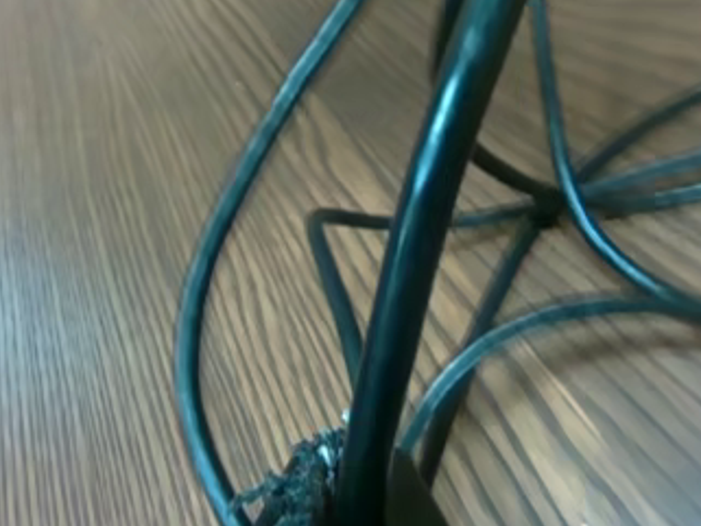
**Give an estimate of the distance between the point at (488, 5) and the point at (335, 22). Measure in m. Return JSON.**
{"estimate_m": 0.239}

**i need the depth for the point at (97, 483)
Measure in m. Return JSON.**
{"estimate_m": 0.207}

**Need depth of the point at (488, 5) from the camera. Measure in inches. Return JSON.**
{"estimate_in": 2.5}

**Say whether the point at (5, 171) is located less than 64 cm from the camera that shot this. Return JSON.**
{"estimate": true}

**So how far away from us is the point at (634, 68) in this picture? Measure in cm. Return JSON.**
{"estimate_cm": 21.8}

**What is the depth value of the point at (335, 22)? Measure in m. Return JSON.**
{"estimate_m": 0.289}

